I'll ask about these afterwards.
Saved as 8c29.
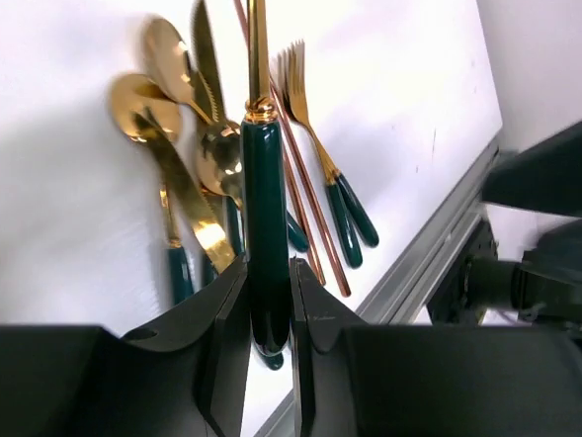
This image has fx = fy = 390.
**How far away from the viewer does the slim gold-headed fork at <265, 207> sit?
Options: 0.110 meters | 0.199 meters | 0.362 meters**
0.110 meters

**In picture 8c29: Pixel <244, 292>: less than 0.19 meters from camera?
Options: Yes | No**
Yes

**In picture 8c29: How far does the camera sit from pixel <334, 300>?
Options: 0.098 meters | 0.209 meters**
0.098 meters

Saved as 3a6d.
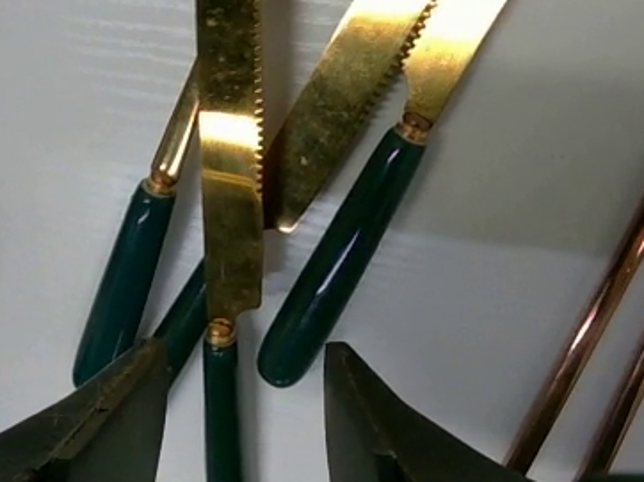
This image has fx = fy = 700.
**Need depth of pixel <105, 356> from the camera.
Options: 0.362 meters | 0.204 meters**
0.204 meters

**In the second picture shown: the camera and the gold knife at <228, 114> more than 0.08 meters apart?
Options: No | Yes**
Yes

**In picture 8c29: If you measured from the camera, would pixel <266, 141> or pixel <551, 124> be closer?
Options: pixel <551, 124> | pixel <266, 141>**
pixel <266, 141>

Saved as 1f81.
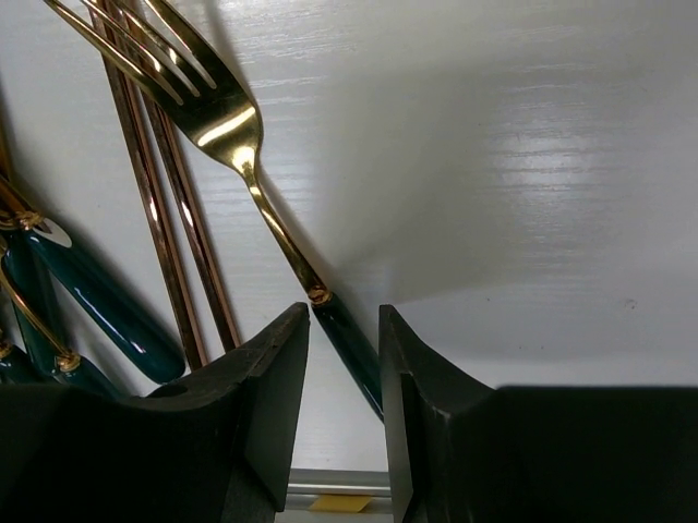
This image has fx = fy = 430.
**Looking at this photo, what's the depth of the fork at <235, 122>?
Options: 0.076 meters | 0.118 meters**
0.118 meters

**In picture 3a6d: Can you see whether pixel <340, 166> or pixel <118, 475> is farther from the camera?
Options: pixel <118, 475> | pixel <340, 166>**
pixel <340, 166>

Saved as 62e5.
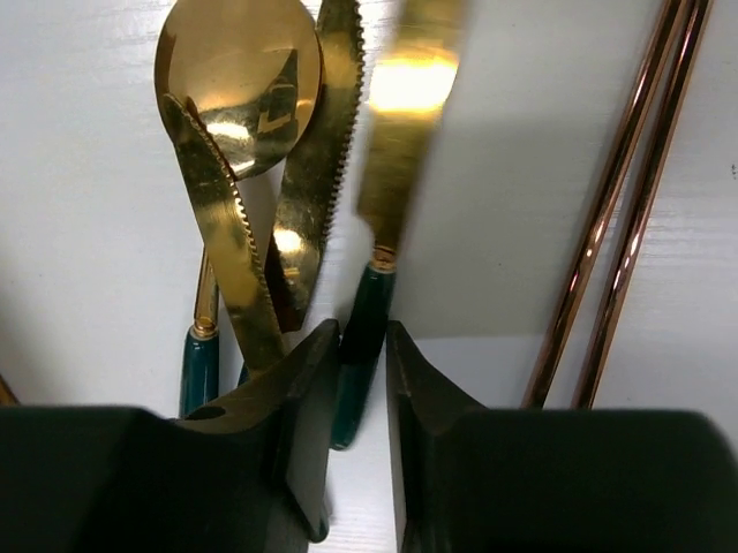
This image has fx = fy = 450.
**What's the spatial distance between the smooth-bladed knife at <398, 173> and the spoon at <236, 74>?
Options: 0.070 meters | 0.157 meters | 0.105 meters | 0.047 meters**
0.047 meters

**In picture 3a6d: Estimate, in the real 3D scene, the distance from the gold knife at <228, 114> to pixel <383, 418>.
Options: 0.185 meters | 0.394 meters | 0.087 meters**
0.087 meters

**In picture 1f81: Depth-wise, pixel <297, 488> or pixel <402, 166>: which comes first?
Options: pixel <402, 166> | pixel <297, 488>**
pixel <402, 166>

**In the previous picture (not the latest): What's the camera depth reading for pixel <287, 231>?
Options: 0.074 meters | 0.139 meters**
0.139 meters

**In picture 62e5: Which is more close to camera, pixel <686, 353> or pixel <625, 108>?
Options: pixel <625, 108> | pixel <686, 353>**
pixel <625, 108>

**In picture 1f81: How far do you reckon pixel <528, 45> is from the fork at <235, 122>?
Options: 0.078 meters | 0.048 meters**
0.078 meters

